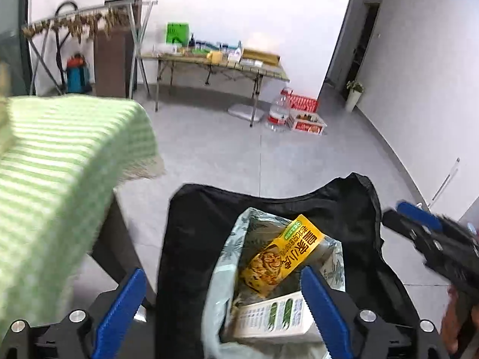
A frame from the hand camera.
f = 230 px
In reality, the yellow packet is 68 mm wide.
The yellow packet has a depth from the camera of 416 mm.
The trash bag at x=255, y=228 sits 434 mm from the camera.
